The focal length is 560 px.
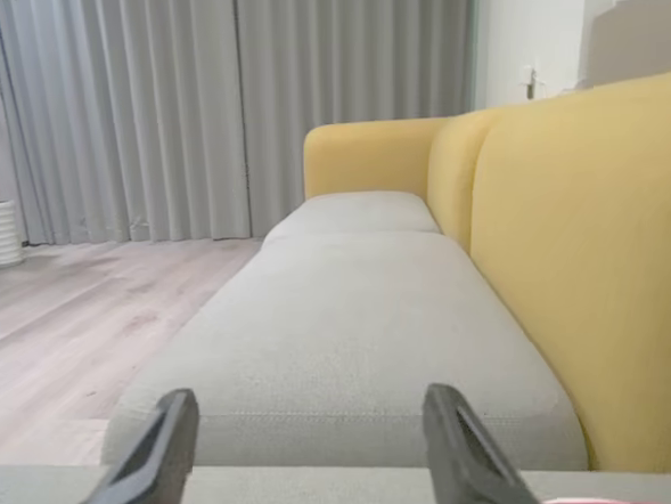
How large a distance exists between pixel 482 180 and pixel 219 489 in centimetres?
121.0

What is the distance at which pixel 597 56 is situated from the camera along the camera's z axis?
1635 millimetres

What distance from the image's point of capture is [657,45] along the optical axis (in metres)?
1.296

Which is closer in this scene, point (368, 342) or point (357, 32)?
point (368, 342)

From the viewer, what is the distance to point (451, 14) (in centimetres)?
364.6

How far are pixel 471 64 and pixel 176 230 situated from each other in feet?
7.066

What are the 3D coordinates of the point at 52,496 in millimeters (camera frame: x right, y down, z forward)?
(-215, 183, 388)

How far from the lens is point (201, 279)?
2.713 metres

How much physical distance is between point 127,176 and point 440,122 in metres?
2.159

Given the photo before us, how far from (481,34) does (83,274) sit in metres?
2.509

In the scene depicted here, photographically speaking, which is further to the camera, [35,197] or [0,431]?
[35,197]

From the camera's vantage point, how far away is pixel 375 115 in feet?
12.339

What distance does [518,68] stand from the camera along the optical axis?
244.9 cm

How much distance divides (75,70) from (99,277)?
1.637 m

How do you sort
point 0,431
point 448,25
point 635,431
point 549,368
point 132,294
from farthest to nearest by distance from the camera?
point 448,25
point 132,294
point 0,431
point 549,368
point 635,431

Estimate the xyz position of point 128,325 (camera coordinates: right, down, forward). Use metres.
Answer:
(-0.772, 0.269, 2.040)

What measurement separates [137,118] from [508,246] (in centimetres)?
326.2

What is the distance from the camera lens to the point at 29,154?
3877 millimetres

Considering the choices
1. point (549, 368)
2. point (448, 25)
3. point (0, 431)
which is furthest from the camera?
point (448, 25)

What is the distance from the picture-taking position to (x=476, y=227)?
151.5 cm

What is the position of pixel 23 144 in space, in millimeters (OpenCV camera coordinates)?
(-2110, -726, 3859)

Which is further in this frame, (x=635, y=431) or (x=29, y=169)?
(x=29, y=169)

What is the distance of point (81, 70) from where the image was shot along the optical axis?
12.363ft
